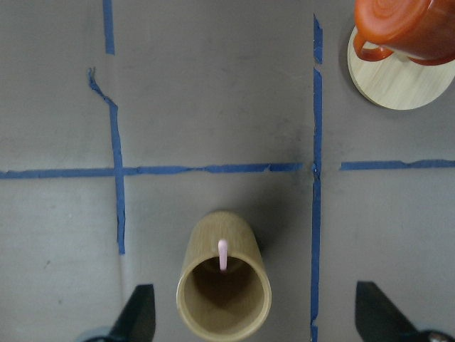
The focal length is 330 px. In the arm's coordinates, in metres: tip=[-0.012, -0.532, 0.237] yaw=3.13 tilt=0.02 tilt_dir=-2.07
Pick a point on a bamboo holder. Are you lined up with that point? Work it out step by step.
Bamboo holder: at (220, 231)
Spot straight below the gripper: (237, 205)
Gap right in the picture ≈ -0.019 m
Gap up in the picture ≈ -0.012 m
Picture right, in the arm's axes = (cos(yaw), sin(yaw)) = (cos(3.13), sin(3.13)) = (-1.000, 0.012)
Picture up, in the arm's axes = (-sin(yaw), cos(yaw)) = (-0.012, -1.000)
Move = gap right * picture right + gap up * picture up = -0.019 * (-1.000, 0.012) + (-0.012) * (-0.012, -1.000) = (0.019, 0.012) m
New position = tip + move = (-0.012, -0.532) + (0.019, 0.012) = (0.007, -0.520) m
Distance to move = sqrt(0.019^2 + 0.012^2) = 0.022 m
Lined up (within 0.02 m)? 0.022 >= 0.02, so no
